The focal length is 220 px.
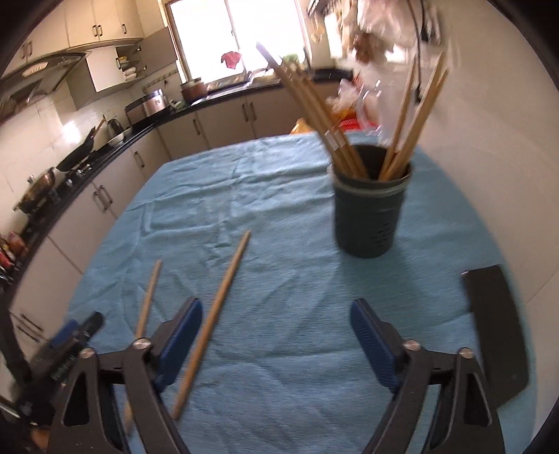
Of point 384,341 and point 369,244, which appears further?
point 369,244

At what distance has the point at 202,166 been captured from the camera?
474mm

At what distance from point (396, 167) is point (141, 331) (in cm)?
32.4

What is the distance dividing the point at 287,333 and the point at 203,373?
0.090m

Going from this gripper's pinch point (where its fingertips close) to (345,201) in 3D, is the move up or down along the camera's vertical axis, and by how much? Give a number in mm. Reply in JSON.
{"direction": "up", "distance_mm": 72}

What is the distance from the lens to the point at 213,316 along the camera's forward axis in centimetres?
20.7

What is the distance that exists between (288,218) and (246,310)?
138 millimetres

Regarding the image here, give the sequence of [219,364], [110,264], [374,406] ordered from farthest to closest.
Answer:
[110,264] → [219,364] → [374,406]

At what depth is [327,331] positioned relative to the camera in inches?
6.99

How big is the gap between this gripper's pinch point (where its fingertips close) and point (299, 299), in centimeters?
8.3

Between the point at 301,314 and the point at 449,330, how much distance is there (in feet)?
0.500

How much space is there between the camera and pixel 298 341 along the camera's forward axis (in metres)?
0.177

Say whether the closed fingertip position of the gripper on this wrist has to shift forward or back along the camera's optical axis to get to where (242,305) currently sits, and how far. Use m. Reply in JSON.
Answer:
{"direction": "forward", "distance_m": 0.084}

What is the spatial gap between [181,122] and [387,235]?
1.596 m

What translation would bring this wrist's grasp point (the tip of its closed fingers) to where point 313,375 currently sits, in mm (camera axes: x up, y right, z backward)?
(-75, 31, -23)

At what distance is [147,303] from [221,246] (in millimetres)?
125

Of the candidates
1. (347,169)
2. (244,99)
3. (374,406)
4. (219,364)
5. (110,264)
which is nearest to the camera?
(374,406)

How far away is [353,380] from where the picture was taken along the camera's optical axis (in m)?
0.142

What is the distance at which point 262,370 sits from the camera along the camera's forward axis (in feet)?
0.533

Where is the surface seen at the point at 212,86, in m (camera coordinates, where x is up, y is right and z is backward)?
(1.423, -0.576, -1.534)

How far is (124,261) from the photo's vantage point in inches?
11.65

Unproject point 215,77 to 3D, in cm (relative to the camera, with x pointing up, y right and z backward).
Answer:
(152.7, -56.2, -149.9)

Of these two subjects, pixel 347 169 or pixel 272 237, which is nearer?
pixel 347 169

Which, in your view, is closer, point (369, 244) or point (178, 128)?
point (369, 244)

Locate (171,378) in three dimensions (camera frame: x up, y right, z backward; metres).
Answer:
(-0.056, -0.043, -0.068)

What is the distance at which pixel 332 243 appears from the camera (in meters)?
0.247

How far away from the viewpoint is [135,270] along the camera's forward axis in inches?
10.87
